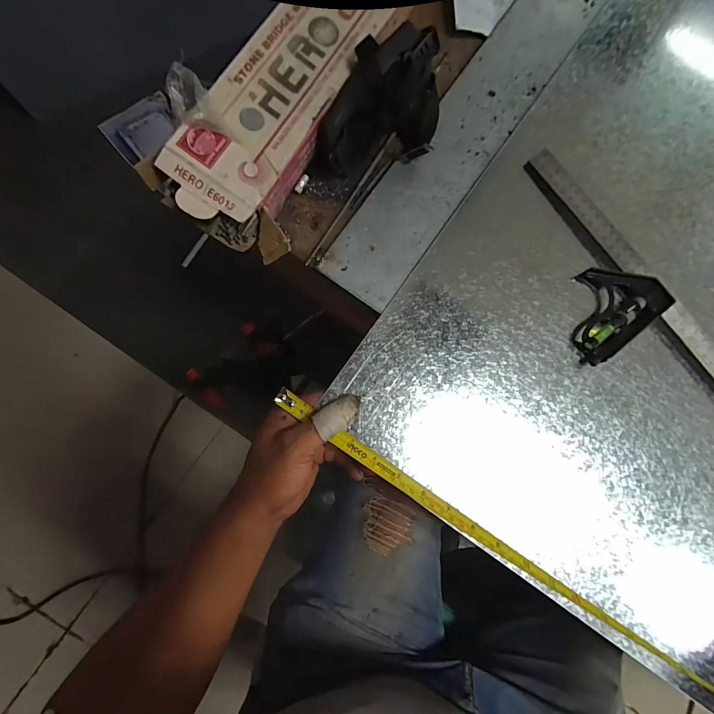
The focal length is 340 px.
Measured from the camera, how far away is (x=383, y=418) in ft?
0.969

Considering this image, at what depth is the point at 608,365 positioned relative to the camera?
319mm

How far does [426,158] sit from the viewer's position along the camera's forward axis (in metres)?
0.347

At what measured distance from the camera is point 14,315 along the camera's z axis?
144.9 cm

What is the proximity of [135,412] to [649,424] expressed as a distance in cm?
172.5

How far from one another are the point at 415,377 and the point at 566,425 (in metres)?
0.147

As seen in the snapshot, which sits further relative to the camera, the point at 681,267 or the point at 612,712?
the point at 612,712

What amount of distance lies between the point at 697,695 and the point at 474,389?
12.52 inches

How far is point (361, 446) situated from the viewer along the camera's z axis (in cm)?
29.0

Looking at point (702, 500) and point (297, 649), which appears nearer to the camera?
point (702, 500)

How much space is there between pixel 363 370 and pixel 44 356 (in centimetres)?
156.9

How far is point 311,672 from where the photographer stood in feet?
1.136

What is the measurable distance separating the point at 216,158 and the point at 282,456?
0.243 m

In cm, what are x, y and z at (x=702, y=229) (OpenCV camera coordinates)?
(34.7, -12.7, 35.1)

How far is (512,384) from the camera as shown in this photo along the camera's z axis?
0.310m

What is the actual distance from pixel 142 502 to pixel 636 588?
1.022 meters

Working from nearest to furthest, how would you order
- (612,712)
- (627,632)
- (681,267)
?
(627,632) < (681,267) < (612,712)

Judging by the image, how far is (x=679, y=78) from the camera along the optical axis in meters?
0.378

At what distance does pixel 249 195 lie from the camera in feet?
0.921

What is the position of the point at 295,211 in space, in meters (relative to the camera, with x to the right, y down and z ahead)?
(-0.057, -0.136, 0.325)

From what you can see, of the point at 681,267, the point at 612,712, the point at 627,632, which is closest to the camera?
the point at 627,632

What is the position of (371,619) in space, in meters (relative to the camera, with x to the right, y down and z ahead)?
(0.017, 0.299, 0.373)

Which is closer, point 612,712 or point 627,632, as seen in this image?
point 627,632
